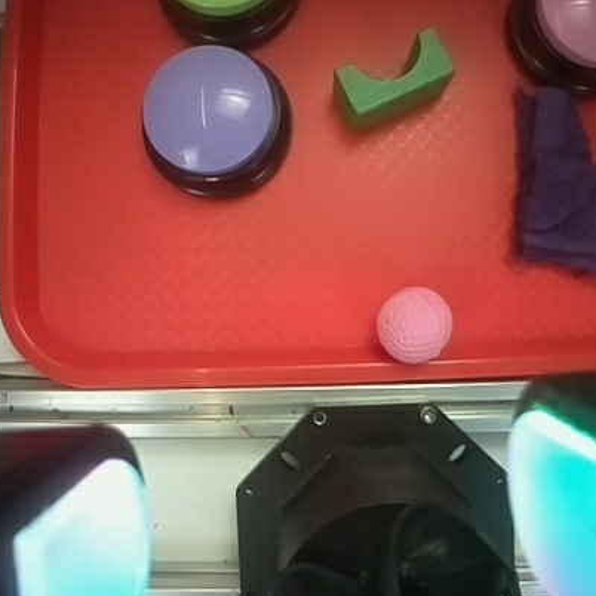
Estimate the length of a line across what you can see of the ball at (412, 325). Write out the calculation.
Real size ≈ 4.0 cm
Opposite edges: (377, 325), (452, 325)
Size in the image = 452 - 377 = 75 px
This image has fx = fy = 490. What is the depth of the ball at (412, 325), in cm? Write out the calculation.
Distance = focal length × real size / size in the image = 490 × 4.0 / 75 = 26.1 cm
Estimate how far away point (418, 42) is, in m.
0.27
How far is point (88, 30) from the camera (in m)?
0.30
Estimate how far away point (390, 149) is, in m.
0.30
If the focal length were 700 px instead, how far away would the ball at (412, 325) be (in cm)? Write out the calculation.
Distance = focal length × real size / size in the image = 700 × 4.0 / 75 = 37.3 cm
